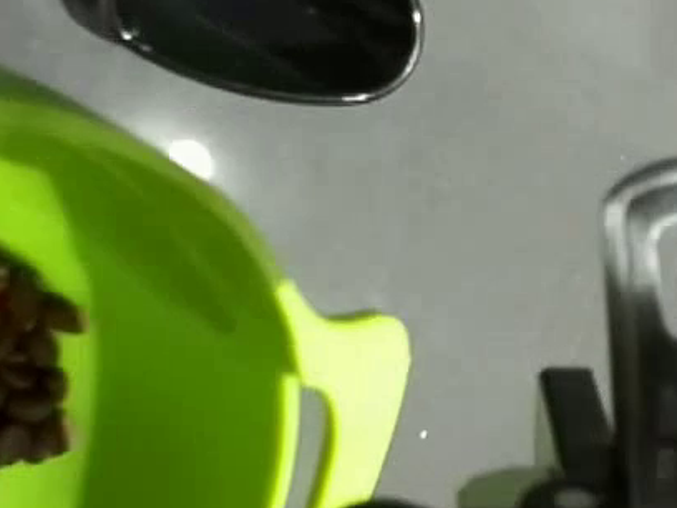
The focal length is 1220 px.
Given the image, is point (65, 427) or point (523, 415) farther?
point (523, 415)

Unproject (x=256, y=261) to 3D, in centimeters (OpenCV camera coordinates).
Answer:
(-1.3, 0.1, 19.4)

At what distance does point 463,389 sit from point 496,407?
0.032 m

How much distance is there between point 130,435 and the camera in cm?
25.4

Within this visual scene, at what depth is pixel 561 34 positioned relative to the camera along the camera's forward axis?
38.8 cm

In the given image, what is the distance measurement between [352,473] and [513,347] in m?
0.225

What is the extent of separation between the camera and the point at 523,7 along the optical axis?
366mm

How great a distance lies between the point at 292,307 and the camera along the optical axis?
204 millimetres

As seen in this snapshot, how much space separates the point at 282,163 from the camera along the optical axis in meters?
0.322

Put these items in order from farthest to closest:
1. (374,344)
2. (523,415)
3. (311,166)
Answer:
1. (523,415)
2. (311,166)
3. (374,344)

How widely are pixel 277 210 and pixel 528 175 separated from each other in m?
0.119

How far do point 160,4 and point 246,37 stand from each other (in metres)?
0.019

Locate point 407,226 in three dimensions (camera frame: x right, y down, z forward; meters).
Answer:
(0.022, -0.008, 0.375)

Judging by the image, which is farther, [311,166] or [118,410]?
[311,166]

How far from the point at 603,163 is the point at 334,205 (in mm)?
145

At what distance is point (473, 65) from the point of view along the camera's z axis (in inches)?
14.24

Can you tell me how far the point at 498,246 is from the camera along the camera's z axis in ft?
1.384

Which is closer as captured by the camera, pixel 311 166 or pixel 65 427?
pixel 65 427

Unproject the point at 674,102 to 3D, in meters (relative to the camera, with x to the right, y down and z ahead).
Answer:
(0.131, -0.059, 0.468)

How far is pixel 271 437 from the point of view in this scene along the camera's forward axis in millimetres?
231

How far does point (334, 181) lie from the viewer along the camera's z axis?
0.341 m

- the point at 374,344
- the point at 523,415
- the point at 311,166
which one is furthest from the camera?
the point at 523,415

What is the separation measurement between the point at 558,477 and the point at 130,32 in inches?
5.81
